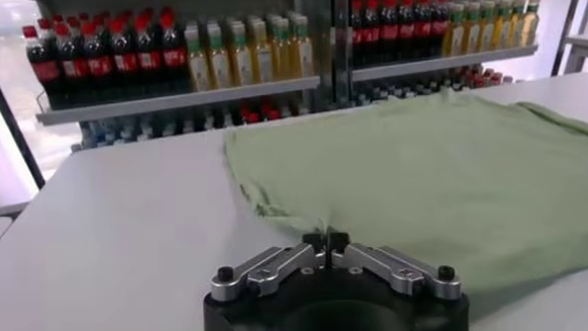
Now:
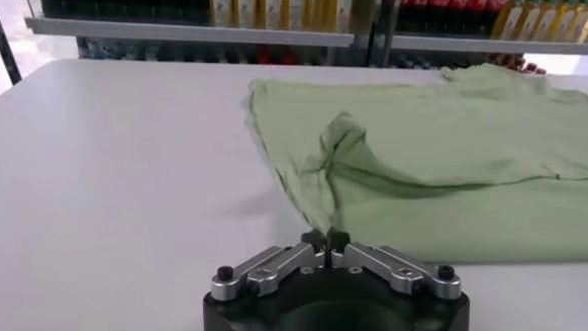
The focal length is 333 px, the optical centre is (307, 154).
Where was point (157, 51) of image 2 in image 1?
[150, 119]
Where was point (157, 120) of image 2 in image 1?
[158, 188]
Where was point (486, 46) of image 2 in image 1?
[439, 64]
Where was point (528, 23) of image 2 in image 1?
[472, 38]
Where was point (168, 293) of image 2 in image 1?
[180, 303]
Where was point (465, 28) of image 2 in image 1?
[417, 53]
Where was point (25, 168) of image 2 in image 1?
[71, 239]
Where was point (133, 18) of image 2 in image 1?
[127, 98]
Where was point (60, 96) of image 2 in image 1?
[83, 182]
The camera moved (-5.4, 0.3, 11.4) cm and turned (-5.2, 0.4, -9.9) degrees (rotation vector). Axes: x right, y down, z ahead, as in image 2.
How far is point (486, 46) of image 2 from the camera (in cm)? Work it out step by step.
Same point in image 1: (439, 64)
Lens distortion: small
With the camera's turn undone = (439, 64) rotated by (5.2, -0.4, 9.9) degrees = (456, 56)
Parallax in x = 456 - 486 = -30 px
Pixels from centre = 456 - 307 = 149 px
Depth = (focal length · move right - pixels from centre · move ahead) / parallax = (333 · (-5.4) - 149 · 11.4) / (-30) = (-1798.2 - 1698.6) / (-30) = -3496.8 / (-30) = 116.6 cm
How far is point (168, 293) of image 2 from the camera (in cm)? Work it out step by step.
Same point in image 1: (180, 303)
Lens distortion: small
With the camera's turn undone = (180, 303) rotated by (5.2, -0.4, 9.9) degrees = (161, 245)
Parallax in y = 245 - 293 = -48 px
Pixels from centre = 245 - 154 = 91 px
Depth = (focal length · move down - pixels from centre · move ahead) / parallax = (333 · 0.3 - 91 · 11.4) / (-48) = (99.9 - 1037.4) / (-48) = -937.5 / (-48) = 19.5 cm
